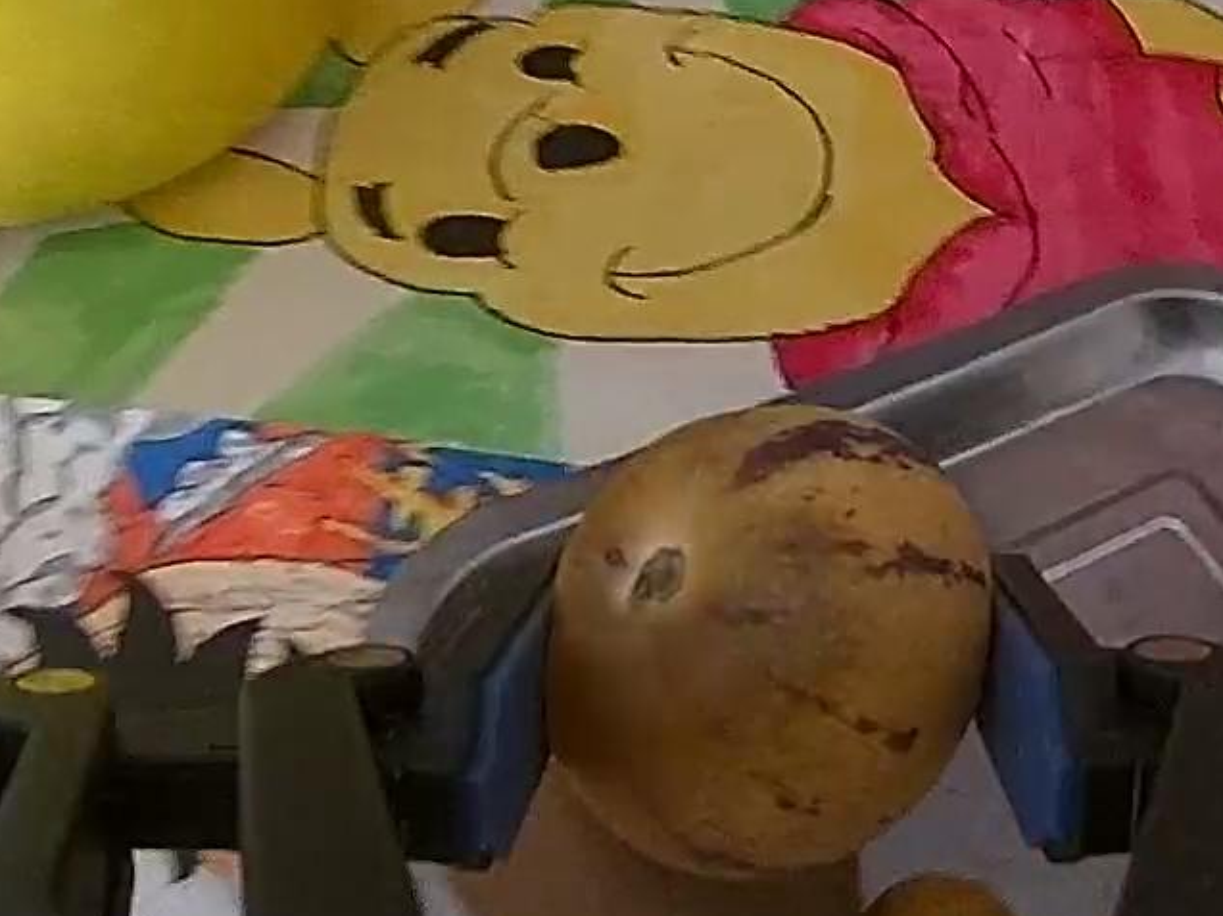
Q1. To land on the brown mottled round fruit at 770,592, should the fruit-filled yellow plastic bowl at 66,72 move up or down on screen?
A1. down

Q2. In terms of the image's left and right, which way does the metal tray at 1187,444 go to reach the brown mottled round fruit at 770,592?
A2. left

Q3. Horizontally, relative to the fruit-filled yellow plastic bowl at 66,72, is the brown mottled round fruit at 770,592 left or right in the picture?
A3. right

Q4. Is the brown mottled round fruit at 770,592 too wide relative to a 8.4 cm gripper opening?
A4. No.

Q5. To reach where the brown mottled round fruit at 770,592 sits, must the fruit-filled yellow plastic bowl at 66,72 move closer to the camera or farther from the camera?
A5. closer

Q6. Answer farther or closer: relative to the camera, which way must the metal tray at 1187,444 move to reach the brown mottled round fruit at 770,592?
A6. closer

